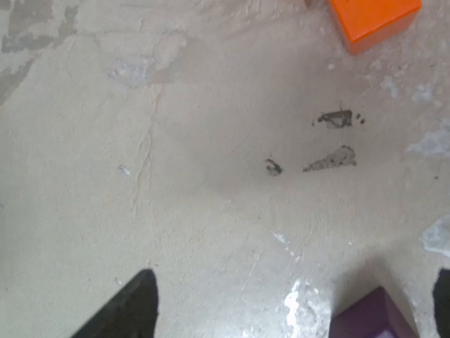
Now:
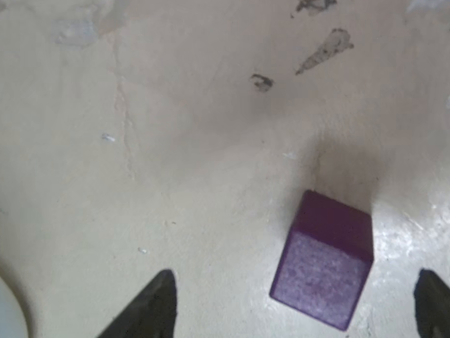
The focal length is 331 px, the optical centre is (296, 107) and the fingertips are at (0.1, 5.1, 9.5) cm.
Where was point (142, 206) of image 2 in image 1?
[133, 241]
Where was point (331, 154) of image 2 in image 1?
[314, 247]
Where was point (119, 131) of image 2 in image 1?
[136, 167]
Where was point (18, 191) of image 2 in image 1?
[22, 189]
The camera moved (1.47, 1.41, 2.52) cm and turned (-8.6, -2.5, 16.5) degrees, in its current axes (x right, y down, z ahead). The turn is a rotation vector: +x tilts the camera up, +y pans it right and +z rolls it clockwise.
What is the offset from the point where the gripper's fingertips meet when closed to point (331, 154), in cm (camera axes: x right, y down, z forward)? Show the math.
In image 1: (314, 247)
Lens distortion: small, but non-square pixels can throw off triangulation
Depth ≈ 13.8 cm
Right of the camera ≈ 1.5 cm
Down from the camera ≈ 1.8 cm
Offset = (right, down, depth) - fingertips = (1.5, 1.8, 13.8) - (0.1, 5.1, 9.5) = (1.4, -3.3, 4.3) cm
If I closed now, would that point be between the fingertips? no
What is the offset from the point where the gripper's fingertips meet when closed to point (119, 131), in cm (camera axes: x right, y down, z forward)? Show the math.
In image 1: (136, 167)
Lens distortion: small
With the camera's turn undone = (136, 167) rotated by (8.6, 2.5, -16.5) degrees = (172, 156)
Disparity in x = 172 - 119 = 53 px
Pixels from centre = 172 - 296 = -124 px
Depth = (focal length * move right - pixels from centre * move ahead) / disparity = (331 * 1.47 - (-124) * 2.52) / 53 = (486.57 - (-312.48)) / 53 = 799.05 / 53 = 15.1 cm
Right of the camera = (x - centre x) * depth / focal length = (119 - 296) * 15.1 / 331 = -8.1 cm
Down from the camera = (y - centre y) * depth / focal length = (131 - 107) * 15.1 / 331 = 1.1 cm
Offset = (right, down, depth) - fingertips = (-8.1, 1.1, 15.1) - (0.1, 5.1, 9.5) = (-8.2, -4.0, 5.6) cm
If I closed now, would that point be between the fingertips? no
